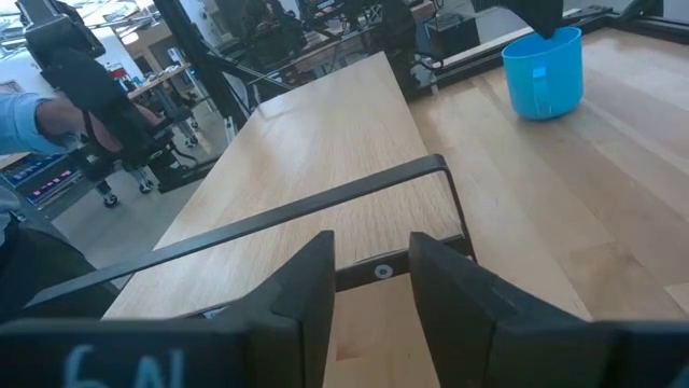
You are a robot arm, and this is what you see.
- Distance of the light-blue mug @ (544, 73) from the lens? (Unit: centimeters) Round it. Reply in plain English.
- The camera is 40cm from the light-blue mug @ (544, 73).
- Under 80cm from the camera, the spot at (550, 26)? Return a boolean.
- True
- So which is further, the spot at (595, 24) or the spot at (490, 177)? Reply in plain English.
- It would be the spot at (595, 24).
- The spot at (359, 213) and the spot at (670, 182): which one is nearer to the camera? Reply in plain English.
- The closer one is the spot at (359, 213).
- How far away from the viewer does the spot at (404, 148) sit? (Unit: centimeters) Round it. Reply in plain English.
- It's 22cm away.
